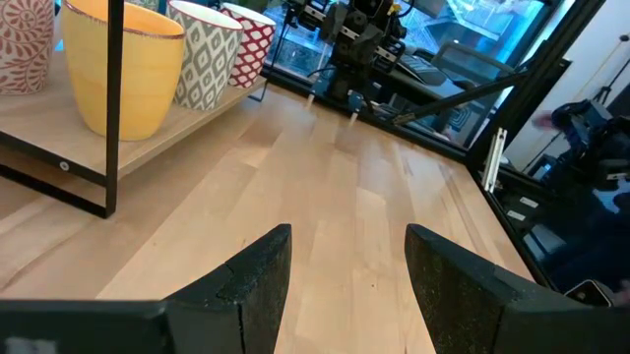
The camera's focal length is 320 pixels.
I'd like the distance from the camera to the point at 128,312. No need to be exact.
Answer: From the lens, the point at 128,312 is about 3 centimetres away.
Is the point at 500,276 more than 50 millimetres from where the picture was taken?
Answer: yes
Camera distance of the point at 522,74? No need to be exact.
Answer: Along the camera's viewing axis, the point at 522,74 is 65 centimetres out.
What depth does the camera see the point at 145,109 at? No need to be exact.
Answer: From the lens, the point at 145,109 is about 28 centimetres away.
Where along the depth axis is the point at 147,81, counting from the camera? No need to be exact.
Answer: The distance from the camera to the point at 147,81 is 26 centimetres.
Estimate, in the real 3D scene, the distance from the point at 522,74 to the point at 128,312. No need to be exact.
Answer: Measured point to point, the point at 522,74 and the point at 128,312 are 80 centimetres apart.
